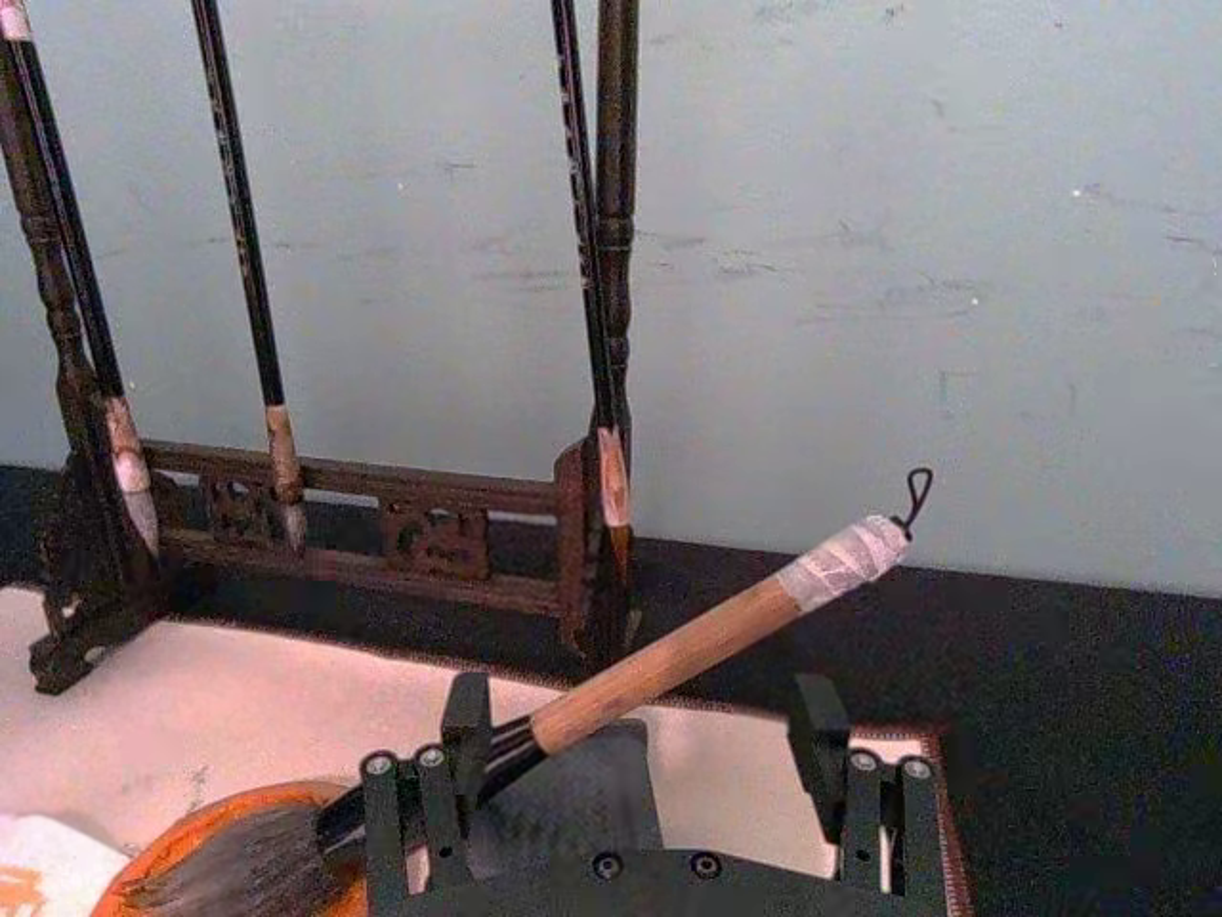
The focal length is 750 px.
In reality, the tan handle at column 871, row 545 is 13 millimetres wide.
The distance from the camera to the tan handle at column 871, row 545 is 195 millimetres.
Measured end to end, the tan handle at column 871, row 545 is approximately 116 millimetres.
